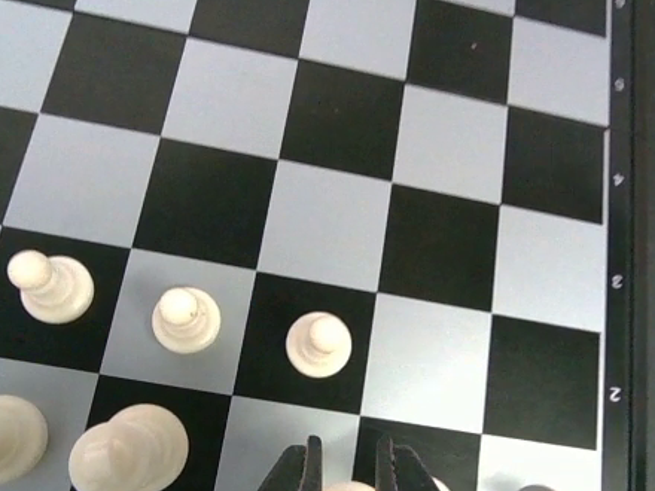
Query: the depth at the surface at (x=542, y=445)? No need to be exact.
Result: Approximately 14 centimeters
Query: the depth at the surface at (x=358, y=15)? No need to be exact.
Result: Approximately 18 centimeters
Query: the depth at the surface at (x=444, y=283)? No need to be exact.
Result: Approximately 15 centimeters
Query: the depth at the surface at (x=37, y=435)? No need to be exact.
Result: Approximately 13 centimeters
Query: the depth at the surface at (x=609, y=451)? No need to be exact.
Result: Approximately 15 centimeters
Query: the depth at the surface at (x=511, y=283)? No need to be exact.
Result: Approximately 16 centimeters
